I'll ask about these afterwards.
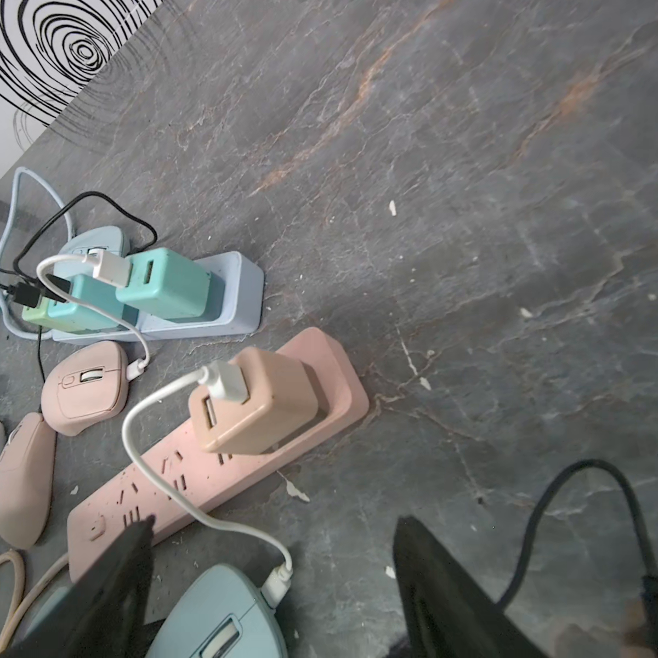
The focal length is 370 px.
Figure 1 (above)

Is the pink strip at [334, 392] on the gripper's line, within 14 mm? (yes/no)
no
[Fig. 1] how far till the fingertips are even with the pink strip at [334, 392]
~72 mm
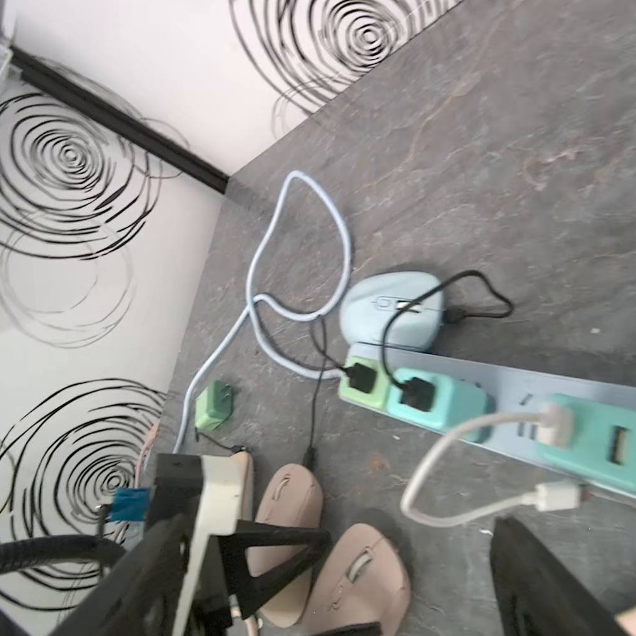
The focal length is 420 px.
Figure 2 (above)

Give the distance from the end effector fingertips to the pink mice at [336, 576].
~215 mm
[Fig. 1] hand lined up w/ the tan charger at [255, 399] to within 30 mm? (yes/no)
yes
